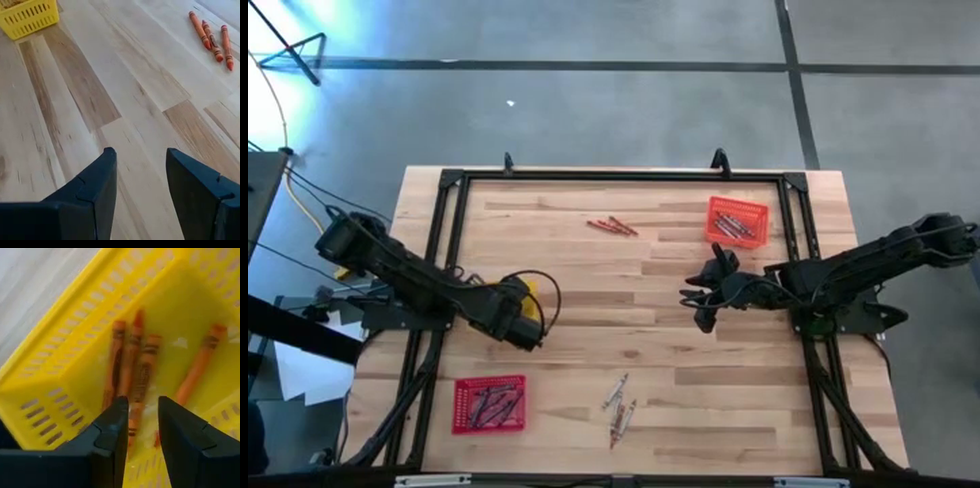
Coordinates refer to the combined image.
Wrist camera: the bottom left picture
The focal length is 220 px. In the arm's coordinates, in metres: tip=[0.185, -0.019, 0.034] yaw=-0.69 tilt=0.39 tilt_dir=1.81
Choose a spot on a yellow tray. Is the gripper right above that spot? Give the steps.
Yellow tray: at (65, 347)
Going straight down, the gripper lands at: (160, 389)
Error right in the image ≈ -0.057 m
Error up in the image ≈ 0.030 m
Image right, in the arm's axes = (cos(yaw), sin(yaw)) = (cos(-0.69), sin(-0.69)) = (0.771, -0.637)
Image up, in the arm's axes = (-sin(yaw), cos(yaw)) = (0.637, 0.771)
Move = error right · image right + error up · image up = -0.057 · (0.771, -0.637) + 0.030 · (0.637, 0.771) = (-0.025, 0.059) m
New position = tip + move = (0.185, -0.019) + (-0.025, 0.059) = (0.160, 0.040) m
Length of the move = √((-0.025)² + 0.059²) = 0.064 m
Lined up (within 0.02 m)? 0.064 ≥ 0.02, so no
